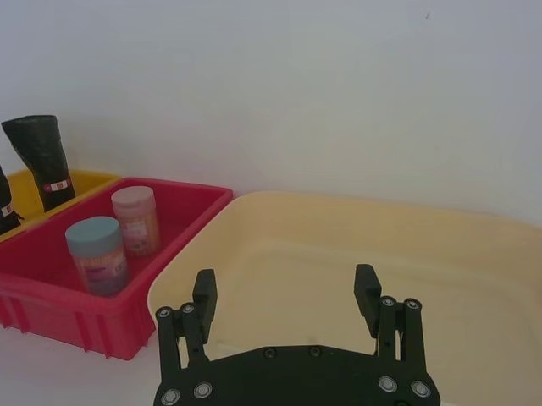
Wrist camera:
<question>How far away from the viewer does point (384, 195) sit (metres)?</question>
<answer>0.402</answer>
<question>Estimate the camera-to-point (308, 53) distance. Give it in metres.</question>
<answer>0.363</answer>
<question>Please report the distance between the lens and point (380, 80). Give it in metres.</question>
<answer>0.354</answer>
